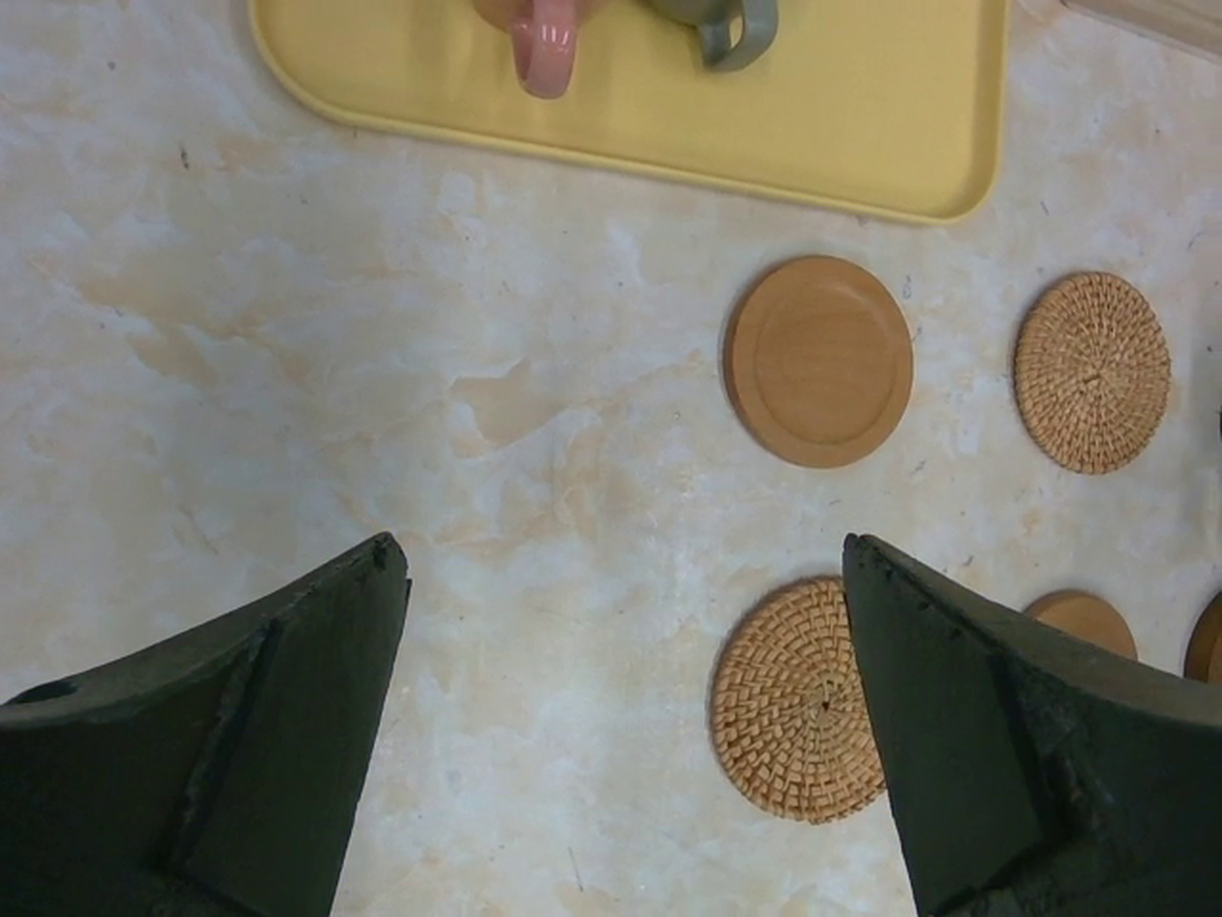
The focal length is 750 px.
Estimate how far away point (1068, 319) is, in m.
0.357
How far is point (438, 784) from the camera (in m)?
0.279
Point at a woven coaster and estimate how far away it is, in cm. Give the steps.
Pixel: (791, 721)
Opposite edges: (764, 601), (812, 822)
Size in pixels = √((812 − 764)² + (822 − 601)²) = 226 px
True size ≈ 10.1 cm
Depth = focal length × true size ÷ size in pixels = 750 × 10.1 ÷ 226 = 33.5 cm
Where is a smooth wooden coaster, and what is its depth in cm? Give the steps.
Pixel: (816, 342)
Opposite edges: (819, 256), (819, 467)
Size in pixels = 467 − 256 = 211 px
True size ≈ 8.9 cm
Depth = focal length × true size ÷ size in pixels = 750 × 8.9 ÷ 211 = 31.6 cm
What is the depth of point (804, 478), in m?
0.322
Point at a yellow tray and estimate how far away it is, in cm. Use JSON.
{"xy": [867, 113], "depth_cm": 32.4}
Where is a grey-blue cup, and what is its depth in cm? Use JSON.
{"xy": [718, 58], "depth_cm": 28.7}
